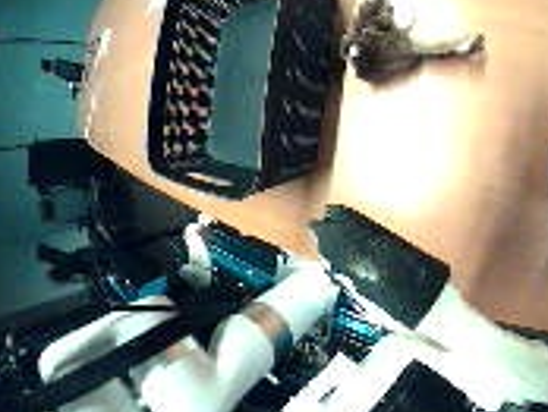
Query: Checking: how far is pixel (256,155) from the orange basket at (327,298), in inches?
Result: no orange basket visible
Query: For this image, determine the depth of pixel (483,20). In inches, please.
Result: around 6.4 inches
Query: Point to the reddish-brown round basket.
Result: no reddish-brown round basket visible
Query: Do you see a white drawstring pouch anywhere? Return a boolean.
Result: false
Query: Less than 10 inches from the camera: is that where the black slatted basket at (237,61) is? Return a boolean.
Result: false
